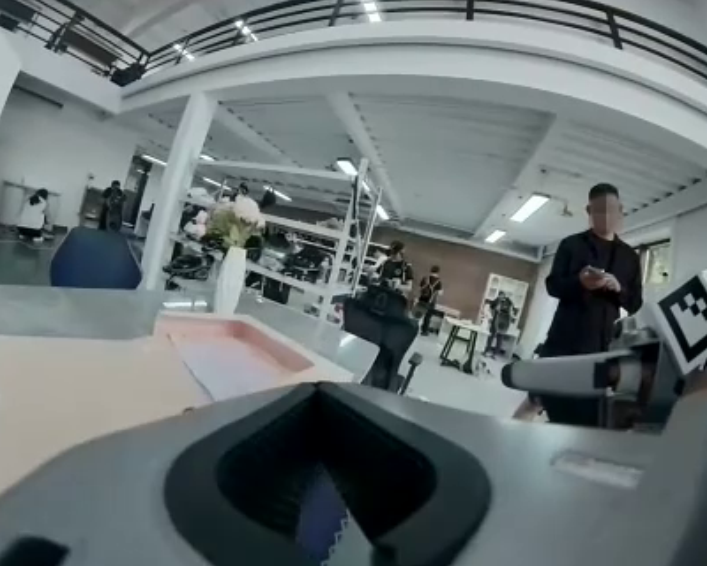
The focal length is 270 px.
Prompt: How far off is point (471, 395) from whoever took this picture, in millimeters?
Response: 3256 mm.

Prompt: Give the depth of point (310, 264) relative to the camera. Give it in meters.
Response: 2.012 m.

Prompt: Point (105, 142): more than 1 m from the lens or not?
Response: Yes.

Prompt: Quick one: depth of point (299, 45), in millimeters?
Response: 1724 mm.

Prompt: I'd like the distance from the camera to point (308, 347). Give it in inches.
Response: 28.6 in.

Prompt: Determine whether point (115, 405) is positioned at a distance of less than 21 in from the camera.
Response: Yes.

